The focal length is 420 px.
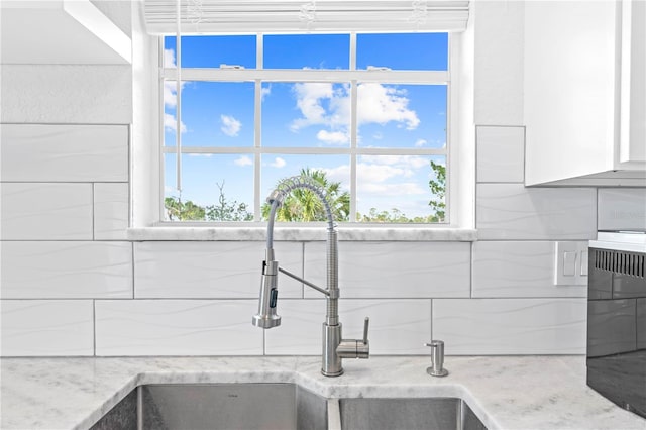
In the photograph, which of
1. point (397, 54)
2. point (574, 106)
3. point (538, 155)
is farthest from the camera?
point (397, 54)

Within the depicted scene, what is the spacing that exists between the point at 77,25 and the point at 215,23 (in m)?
0.43

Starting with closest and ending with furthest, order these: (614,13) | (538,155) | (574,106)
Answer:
(614,13), (574,106), (538,155)

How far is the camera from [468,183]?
1.24 m

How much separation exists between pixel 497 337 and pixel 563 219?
38 cm

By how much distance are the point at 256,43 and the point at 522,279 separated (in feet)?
3.53

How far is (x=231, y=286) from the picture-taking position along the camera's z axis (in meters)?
1.19

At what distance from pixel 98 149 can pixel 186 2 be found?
49cm

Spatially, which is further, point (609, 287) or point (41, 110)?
point (41, 110)

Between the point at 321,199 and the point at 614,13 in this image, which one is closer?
the point at 614,13

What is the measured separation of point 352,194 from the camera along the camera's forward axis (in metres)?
1.36

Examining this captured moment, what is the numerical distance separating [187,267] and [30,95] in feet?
2.10

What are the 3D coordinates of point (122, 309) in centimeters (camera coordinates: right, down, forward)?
(-56, 26, 118)

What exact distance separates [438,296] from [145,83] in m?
1.08

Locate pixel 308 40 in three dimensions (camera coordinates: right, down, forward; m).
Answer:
(-0.05, -0.56, 1.36)

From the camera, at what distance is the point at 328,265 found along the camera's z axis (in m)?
1.03

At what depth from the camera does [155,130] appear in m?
1.34

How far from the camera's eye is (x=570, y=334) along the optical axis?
121 centimetres

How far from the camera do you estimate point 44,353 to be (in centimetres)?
118

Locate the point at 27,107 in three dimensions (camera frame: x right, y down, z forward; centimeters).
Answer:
(-81, -30, 117)

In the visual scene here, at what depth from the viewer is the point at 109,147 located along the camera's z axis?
46.3 inches

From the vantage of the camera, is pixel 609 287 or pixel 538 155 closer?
pixel 609 287

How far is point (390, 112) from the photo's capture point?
53.9 inches
